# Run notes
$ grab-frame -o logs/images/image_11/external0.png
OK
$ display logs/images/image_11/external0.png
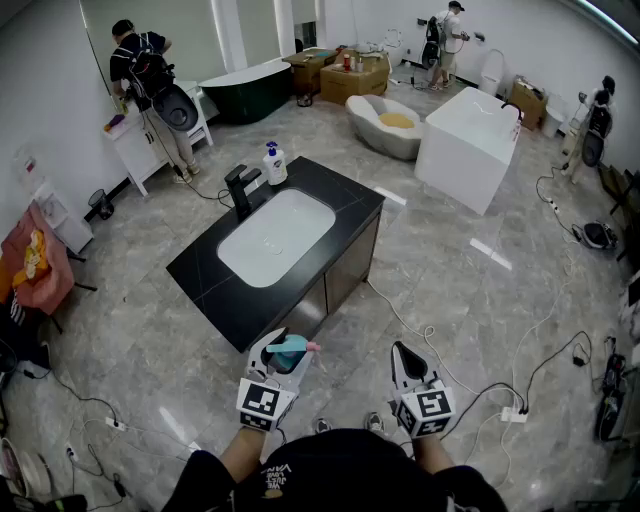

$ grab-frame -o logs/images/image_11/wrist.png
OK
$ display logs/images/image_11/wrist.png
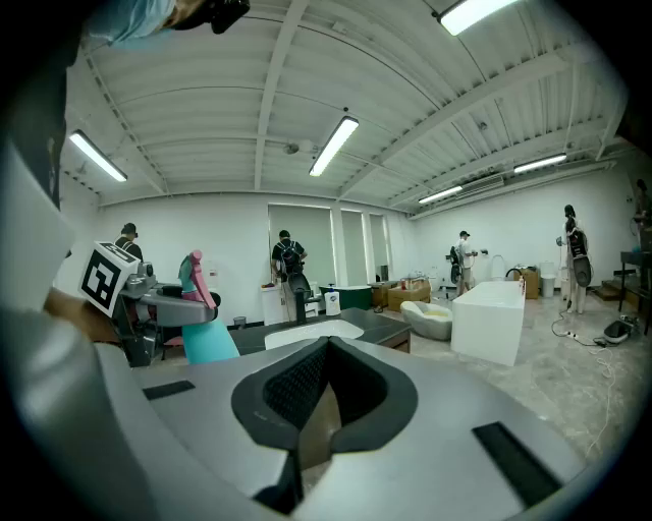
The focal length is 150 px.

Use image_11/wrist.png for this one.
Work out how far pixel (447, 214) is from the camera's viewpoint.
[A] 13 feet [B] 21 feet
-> [A]
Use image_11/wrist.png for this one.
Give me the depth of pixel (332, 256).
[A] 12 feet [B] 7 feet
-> [A]
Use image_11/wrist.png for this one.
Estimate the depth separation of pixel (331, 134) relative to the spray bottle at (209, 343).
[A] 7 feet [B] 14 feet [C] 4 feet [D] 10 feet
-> [C]
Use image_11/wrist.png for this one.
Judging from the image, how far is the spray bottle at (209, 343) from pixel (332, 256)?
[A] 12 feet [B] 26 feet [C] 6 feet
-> [A]
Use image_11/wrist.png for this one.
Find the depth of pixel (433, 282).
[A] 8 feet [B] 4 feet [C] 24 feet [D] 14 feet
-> [D]
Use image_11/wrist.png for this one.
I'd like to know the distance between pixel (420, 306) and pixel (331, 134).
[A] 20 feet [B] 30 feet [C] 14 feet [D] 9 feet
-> [D]
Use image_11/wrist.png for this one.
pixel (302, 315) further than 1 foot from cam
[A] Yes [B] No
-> [A]
